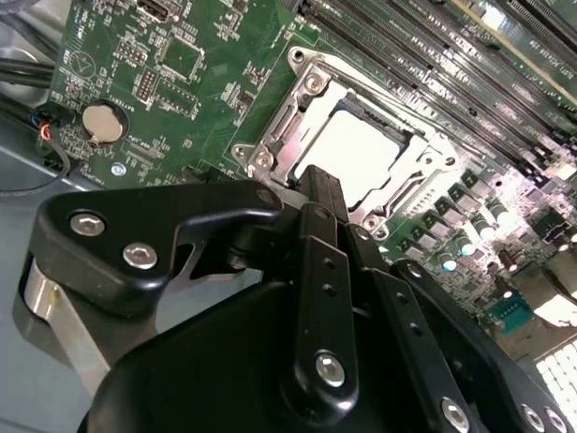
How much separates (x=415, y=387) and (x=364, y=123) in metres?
0.132

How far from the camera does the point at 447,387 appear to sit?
70mm

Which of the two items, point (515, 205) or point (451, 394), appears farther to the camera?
point (515, 205)

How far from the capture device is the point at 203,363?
2.43 inches

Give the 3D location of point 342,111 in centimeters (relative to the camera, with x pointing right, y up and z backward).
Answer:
(2.5, 4.9, -17.3)

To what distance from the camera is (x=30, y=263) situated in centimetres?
7.4

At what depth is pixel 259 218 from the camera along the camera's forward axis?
4.30 inches

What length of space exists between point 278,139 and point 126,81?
7.9 cm

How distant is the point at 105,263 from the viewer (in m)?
0.067

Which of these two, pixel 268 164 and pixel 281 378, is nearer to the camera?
pixel 281 378

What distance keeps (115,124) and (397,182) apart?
14.6 centimetres

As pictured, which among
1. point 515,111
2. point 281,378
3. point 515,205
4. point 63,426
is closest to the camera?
point 281,378

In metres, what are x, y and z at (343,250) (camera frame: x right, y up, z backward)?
(0.017, -0.011, -0.117)

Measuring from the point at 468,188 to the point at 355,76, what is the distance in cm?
8.5

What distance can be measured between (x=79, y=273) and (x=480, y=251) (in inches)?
8.59

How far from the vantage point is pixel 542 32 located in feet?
0.492

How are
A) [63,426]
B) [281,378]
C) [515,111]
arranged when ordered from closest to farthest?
[281,378]
[63,426]
[515,111]

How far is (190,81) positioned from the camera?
17.7cm

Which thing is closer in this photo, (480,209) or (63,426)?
(63,426)

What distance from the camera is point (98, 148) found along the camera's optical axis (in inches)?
7.83

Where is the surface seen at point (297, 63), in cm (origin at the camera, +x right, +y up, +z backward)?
(0.4, 7.0, -17.0)

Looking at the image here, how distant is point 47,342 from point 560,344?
253 mm

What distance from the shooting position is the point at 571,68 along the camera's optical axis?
0.532 ft
